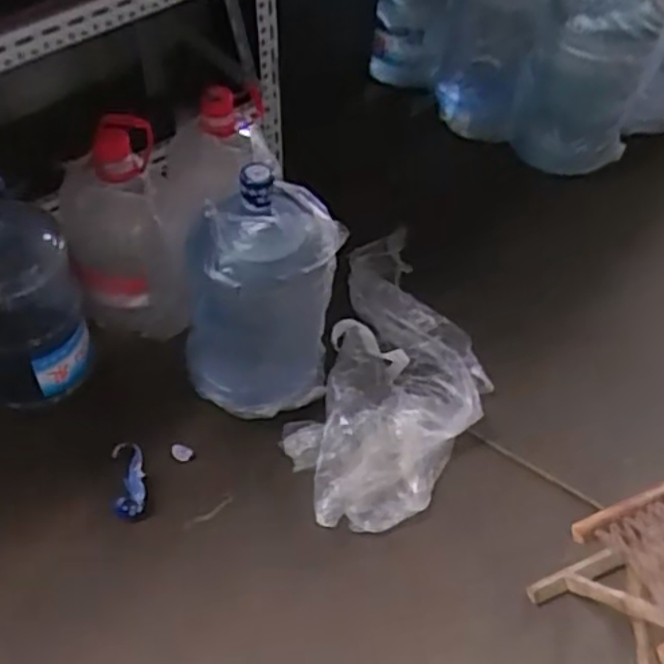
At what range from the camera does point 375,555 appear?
138.4cm

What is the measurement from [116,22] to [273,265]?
51.5cm

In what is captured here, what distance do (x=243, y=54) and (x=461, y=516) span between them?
1102mm

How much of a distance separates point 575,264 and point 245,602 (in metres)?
1.152

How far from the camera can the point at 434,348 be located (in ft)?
5.291

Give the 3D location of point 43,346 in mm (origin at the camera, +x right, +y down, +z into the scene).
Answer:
(-531, 31, 1375)

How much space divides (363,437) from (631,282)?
840 mm

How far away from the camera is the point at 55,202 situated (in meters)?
1.492

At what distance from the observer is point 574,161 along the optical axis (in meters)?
2.009

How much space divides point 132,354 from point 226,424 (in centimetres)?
26.0

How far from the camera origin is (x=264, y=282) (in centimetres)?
130.7

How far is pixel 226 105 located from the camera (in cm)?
152.8

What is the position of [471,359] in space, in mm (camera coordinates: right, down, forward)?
(278, 69, 1616)

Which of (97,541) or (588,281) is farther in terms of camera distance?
(588,281)

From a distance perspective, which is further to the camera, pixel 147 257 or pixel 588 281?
pixel 588 281

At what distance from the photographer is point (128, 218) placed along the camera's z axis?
4.677 ft

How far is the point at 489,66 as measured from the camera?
200.6cm

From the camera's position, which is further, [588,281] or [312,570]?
[588,281]

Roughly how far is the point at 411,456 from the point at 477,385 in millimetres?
258

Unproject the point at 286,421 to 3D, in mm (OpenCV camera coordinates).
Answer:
(-94, 185, 1515)

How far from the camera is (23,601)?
128.8 cm
